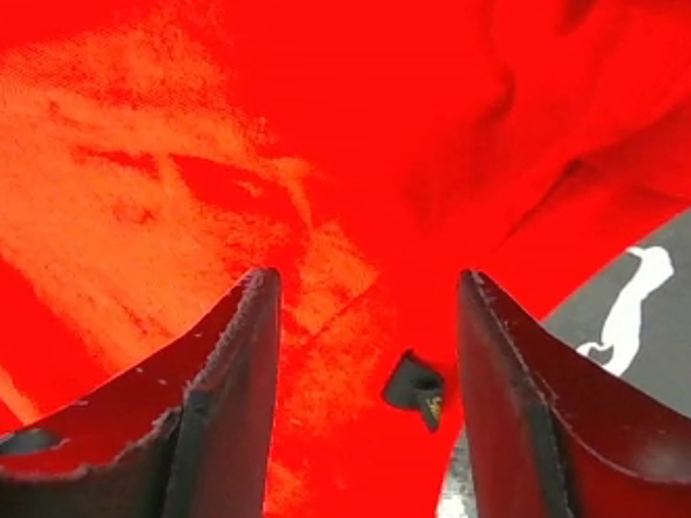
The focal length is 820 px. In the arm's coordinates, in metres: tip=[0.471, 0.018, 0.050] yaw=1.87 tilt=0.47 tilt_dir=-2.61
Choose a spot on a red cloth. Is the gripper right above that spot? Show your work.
Red cloth: pixel (44, 76)
Where the gripper would land: (382, 218)
Offset right in the image ≈ -0.069 m
Offset up in the image ≈ 0.031 m
Image right, in the arm's axes = (cos(yaw), sin(yaw)) = (cos(1.87), sin(1.87)) = (-0.295, 0.956)
Image up, in the arm's axes = (-sin(yaw), cos(yaw)) = (-0.956, -0.295)
Move = offset right × image right + offset up × image up = -0.069 × (-0.295, 0.956) + 0.031 × (-0.956, -0.295) = (-0.009, -0.075) m
Target = tip + move = (0.471, 0.018) + (-0.009, -0.075) = (0.462, -0.057) m
Distance to move = √((-0.009)² + (-0.075)²) = 0.076 m
Lined up (within 0.02 m)? 0.076 ≥ 0.02, so no
